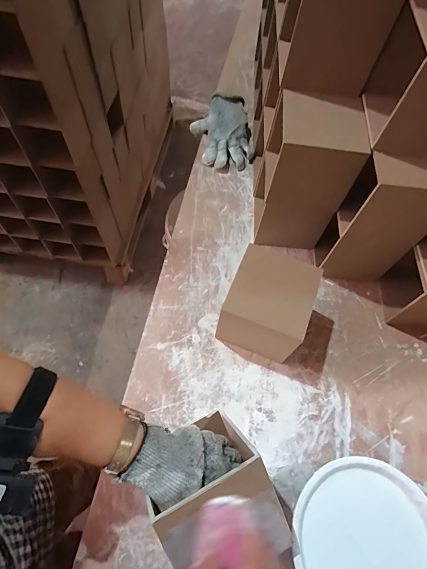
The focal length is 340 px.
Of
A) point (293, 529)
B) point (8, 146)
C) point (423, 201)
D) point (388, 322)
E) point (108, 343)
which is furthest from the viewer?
point (108, 343)

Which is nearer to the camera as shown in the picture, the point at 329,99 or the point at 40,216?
the point at 329,99

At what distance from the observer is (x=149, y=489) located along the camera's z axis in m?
0.312

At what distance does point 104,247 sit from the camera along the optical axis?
3.718 feet

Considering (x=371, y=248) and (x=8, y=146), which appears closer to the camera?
(x=371, y=248)

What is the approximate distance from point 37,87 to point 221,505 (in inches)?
30.90

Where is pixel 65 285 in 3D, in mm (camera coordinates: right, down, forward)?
(-583, 3, 1343)

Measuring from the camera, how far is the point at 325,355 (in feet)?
1.715

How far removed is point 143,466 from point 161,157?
1478 millimetres

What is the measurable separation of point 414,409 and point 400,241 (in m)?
0.245

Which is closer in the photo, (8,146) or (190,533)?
(190,533)

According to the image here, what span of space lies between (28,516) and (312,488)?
42.6 cm

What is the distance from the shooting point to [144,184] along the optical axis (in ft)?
4.510

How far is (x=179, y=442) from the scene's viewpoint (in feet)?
1.141

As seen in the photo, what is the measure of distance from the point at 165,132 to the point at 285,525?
1.571m

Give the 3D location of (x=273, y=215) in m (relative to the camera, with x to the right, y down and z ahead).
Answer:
(0.096, -0.111, 0.553)

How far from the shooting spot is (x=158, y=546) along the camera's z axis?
1.298 feet

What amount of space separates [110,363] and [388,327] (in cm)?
93.9

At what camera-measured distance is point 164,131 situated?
155.2 centimetres

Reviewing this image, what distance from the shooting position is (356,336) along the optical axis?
540 mm

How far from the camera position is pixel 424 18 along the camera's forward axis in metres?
0.360

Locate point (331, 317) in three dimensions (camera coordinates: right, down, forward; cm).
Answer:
(19.1, 5.3, 55.5)

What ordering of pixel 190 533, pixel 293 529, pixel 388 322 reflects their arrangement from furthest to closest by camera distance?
1. pixel 388 322
2. pixel 293 529
3. pixel 190 533
